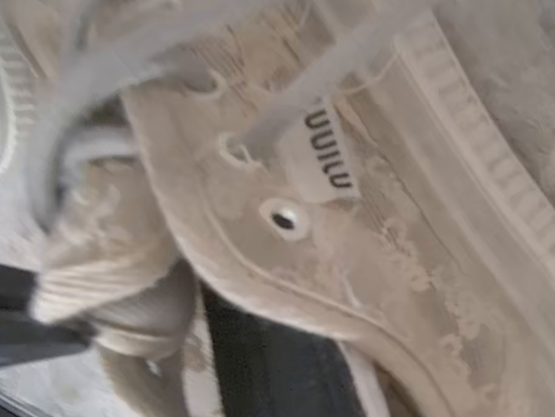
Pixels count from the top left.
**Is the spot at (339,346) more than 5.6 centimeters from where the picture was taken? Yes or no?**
yes

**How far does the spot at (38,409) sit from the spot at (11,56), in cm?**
24.8 centimeters

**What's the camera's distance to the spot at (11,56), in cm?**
25.2 centimeters

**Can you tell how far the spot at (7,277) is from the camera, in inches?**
5.3 inches

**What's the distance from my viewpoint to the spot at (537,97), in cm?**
14.3 centimeters

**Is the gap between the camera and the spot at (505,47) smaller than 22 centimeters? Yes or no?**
yes

